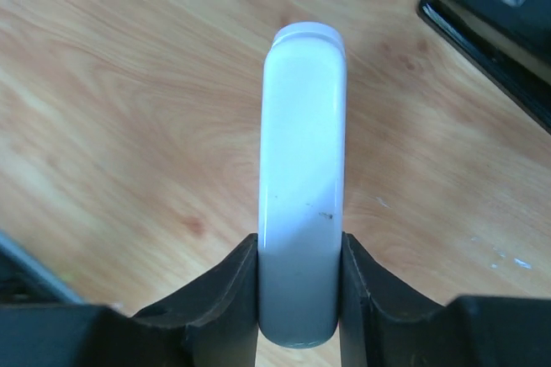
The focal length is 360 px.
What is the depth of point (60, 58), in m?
0.258
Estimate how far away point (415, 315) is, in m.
0.066
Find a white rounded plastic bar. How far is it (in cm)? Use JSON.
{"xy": [304, 65], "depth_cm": 11.3}
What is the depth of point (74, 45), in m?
0.253
